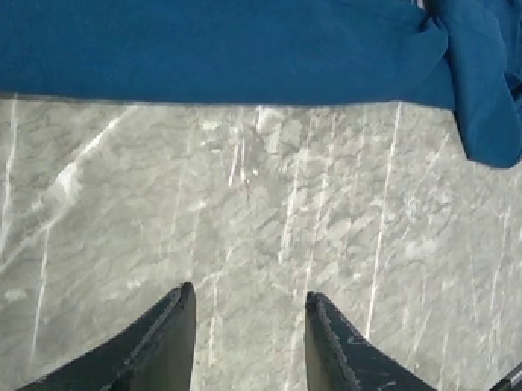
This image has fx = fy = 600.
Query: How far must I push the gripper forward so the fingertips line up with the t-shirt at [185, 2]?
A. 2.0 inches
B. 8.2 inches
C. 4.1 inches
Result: B
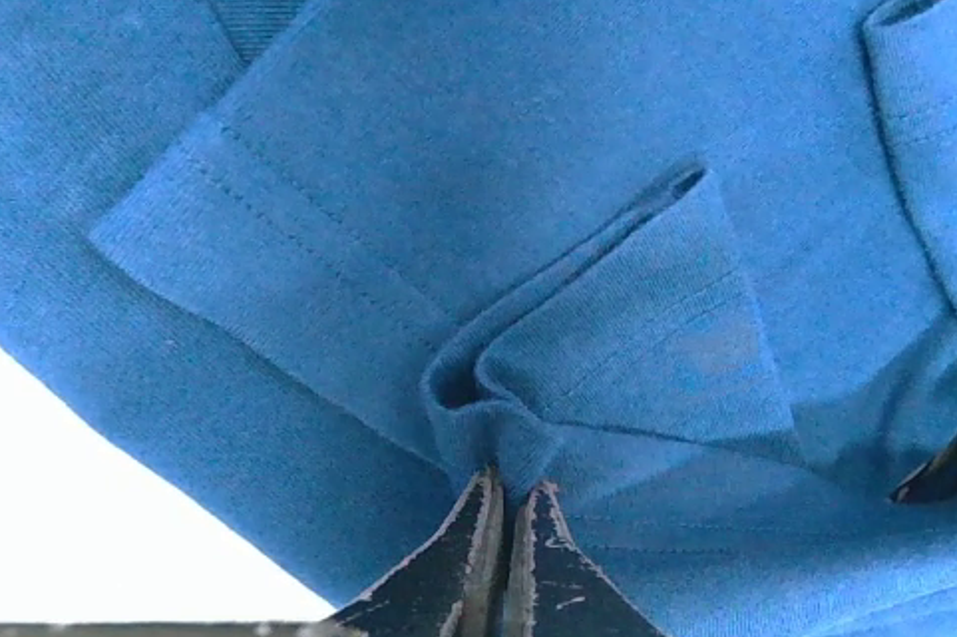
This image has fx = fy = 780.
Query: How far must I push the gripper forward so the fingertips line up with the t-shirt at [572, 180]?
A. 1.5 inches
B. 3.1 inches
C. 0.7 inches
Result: A
